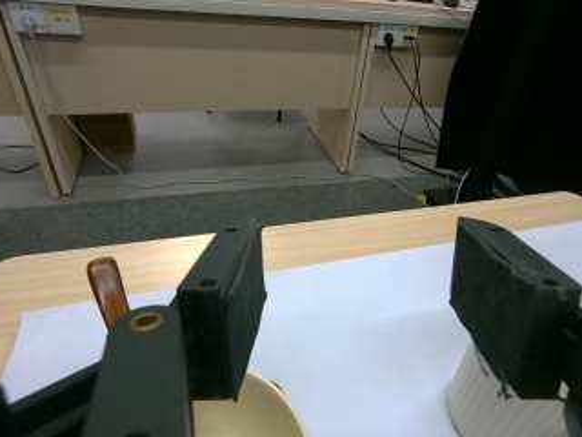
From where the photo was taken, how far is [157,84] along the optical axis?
4.791 ft

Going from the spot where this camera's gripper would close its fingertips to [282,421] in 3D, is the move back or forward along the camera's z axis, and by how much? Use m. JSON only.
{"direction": "forward", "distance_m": 0.111}

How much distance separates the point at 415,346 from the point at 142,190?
1.549 metres

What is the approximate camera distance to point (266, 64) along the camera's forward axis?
1.505 metres

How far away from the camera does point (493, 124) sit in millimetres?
1465

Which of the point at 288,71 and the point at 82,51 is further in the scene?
the point at 288,71

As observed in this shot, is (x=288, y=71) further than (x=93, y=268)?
Yes

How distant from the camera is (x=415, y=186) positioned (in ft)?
6.082

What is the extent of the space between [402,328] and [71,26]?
1396 millimetres

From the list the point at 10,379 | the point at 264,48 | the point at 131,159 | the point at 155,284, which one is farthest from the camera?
the point at 131,159

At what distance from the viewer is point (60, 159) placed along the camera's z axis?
1563mm

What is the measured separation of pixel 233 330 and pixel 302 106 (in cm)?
166.6

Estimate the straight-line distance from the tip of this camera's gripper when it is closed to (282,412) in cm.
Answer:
15.2

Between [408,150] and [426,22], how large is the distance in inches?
30.02

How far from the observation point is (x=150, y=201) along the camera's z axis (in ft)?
5.340

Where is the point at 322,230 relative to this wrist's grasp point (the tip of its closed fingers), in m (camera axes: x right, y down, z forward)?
(0.021, 0.007, 0.380)

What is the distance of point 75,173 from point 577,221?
1786mm

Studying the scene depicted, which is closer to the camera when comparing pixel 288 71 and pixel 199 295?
pixel 199 295

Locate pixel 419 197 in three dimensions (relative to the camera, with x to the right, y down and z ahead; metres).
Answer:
(0.593, -0.096, 1.776)

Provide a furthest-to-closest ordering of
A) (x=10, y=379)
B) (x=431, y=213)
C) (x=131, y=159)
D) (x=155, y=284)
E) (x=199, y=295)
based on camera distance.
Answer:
1. (x=131, y=159)
2. (x=431, y=213)
3. (x=155, y=284)
4. (x=10, y=379)
5. (x=199, y=295)

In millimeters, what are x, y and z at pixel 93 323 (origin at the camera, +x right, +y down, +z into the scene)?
(-164, 88, 344)

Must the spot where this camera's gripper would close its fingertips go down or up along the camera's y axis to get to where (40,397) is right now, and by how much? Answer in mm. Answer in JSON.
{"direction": "down", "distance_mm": 19}

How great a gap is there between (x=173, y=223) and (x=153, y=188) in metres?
0.268

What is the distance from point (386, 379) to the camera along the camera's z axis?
0.309m

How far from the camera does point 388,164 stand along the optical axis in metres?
2.015

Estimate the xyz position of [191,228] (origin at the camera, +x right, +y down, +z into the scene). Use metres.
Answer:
(-0.363, 0.037, 1.500)

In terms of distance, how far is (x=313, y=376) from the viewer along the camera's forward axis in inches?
12.22
